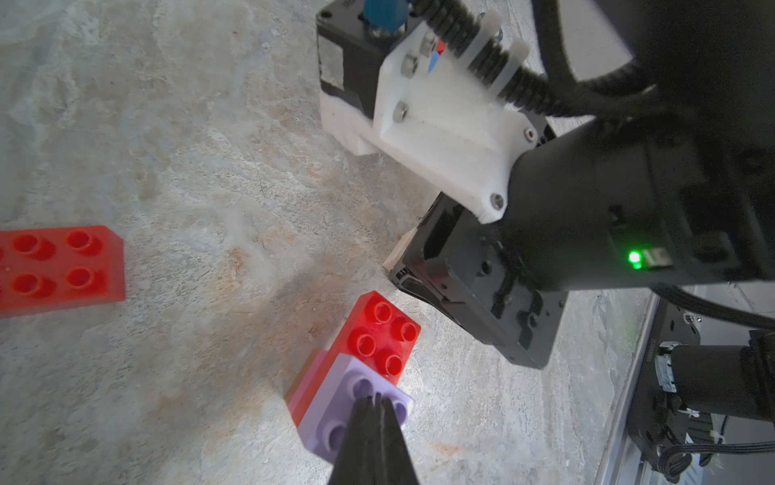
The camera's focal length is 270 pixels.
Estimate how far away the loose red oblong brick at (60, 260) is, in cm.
10.5
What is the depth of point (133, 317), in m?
0.13
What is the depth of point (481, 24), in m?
0.08
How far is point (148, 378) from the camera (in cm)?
12.7
